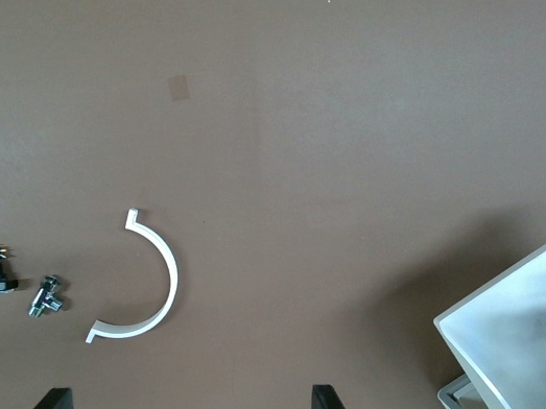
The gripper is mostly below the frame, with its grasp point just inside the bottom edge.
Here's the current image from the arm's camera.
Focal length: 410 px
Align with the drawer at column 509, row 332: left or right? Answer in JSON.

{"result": "right"}

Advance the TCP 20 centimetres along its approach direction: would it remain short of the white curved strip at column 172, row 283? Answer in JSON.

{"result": true}

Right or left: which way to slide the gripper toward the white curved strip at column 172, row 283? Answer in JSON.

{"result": "left"}

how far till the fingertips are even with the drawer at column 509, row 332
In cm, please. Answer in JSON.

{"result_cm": 26.5}

